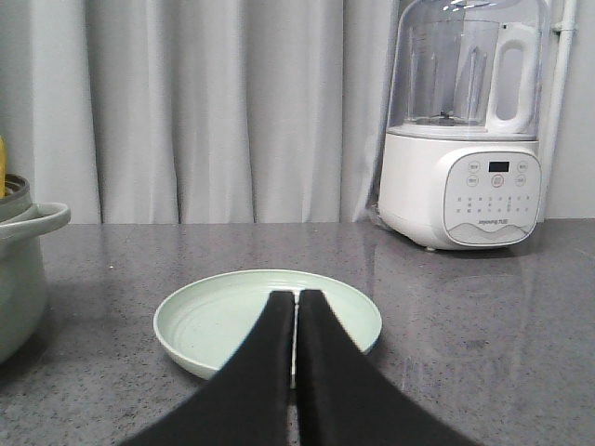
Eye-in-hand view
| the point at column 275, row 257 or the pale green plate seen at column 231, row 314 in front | pale green plate seen at column 231, row 314 |
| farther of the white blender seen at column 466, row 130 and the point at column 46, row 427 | white blender seen at column 466, row 130 |
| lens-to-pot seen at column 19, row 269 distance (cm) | 35.5 |
